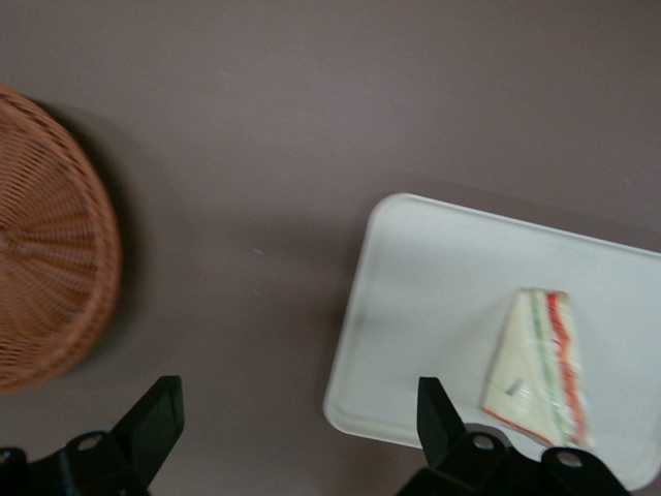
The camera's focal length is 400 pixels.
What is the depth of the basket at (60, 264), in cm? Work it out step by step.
Actual size ≈ 22.3 cm
Opposite edges: (60, 126), (60, 373)
Size in the image = 373 − 126 = 247 px
Depth = focal length × actual size / size in the image = 400 × 22.3 / 247 = 36.1 cm
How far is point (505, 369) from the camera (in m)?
0.399
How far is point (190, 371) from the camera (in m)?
0.431
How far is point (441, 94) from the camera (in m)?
0.369
